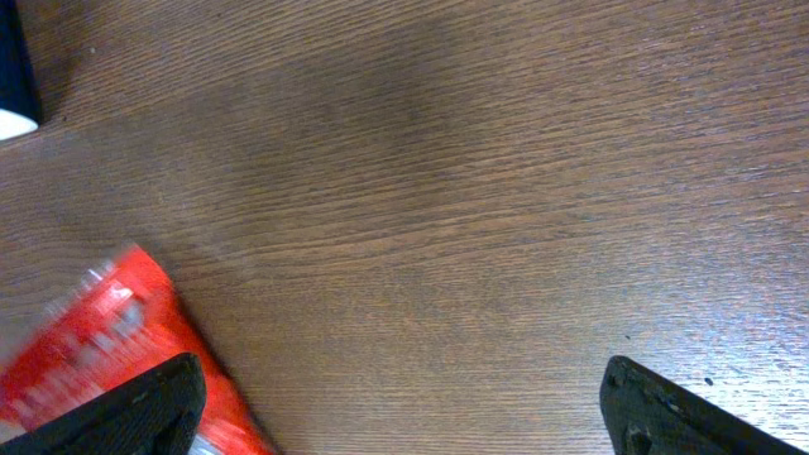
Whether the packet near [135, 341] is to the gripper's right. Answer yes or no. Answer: No.
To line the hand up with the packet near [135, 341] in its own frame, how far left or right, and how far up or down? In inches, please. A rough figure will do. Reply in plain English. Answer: The gripper should go 6 inches left and 3 inches down.
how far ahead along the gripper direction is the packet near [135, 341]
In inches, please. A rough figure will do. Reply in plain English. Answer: I'd say 4 inches.
